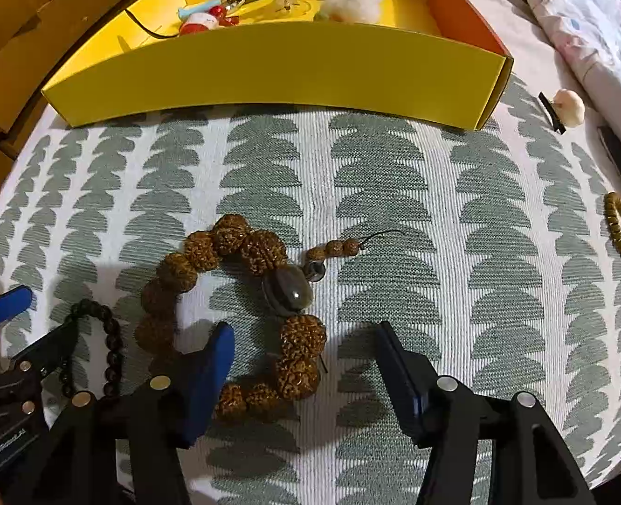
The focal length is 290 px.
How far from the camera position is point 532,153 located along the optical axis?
136 millimetres

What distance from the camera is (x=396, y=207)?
134 millimetres

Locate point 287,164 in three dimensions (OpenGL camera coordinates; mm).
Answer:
(-12, 47, -147)

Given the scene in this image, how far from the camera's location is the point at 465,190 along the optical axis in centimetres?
13.1

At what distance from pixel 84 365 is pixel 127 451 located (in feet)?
0.184

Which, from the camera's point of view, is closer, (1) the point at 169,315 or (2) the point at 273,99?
(1) the point at 169,315

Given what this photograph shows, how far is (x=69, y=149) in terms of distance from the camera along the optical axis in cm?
17.6

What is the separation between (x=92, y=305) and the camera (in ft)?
0.426

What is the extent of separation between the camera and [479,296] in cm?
12.0

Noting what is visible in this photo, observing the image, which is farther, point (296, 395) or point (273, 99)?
point (273, 99)

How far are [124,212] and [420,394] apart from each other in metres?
0.182

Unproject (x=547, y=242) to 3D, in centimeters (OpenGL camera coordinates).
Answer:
(13.3, 0.6, -12.2)

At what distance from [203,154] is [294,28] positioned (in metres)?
0.092

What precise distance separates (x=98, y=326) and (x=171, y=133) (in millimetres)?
135

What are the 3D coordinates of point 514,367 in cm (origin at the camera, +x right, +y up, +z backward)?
(10.0, -5.6, -10.7)

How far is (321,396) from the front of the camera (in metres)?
0.117

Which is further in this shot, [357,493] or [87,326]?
[87,326]

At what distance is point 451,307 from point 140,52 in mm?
217

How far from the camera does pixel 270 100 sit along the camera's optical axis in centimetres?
14.9

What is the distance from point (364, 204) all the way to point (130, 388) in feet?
0.511

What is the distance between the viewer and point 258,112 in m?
0.163
